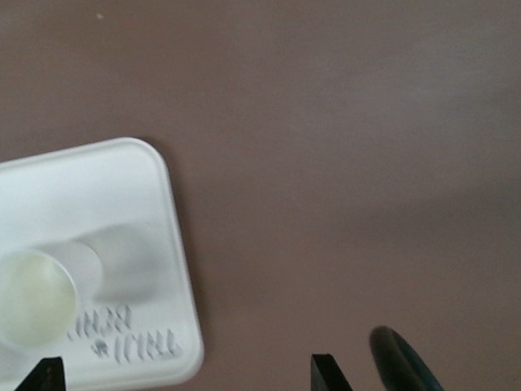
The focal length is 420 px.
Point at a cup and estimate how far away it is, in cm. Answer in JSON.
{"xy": [33, 291], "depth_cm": 33.0}
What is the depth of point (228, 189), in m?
0.362
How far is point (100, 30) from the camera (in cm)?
35.5
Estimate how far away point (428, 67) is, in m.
0.335
